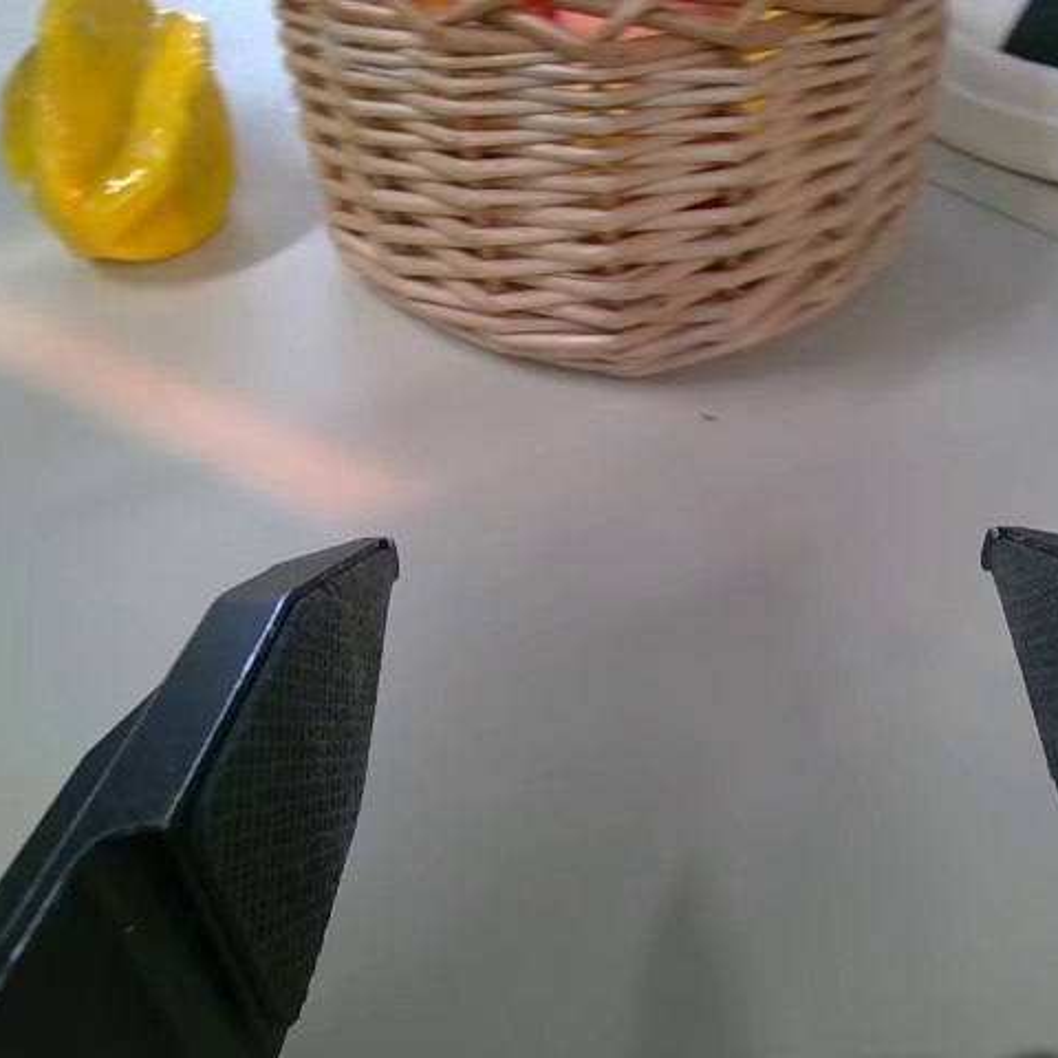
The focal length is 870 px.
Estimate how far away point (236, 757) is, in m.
0.062
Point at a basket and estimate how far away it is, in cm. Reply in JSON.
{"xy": [596, 186], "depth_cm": 20.0}
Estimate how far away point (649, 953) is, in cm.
13.2
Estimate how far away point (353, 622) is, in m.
0.088
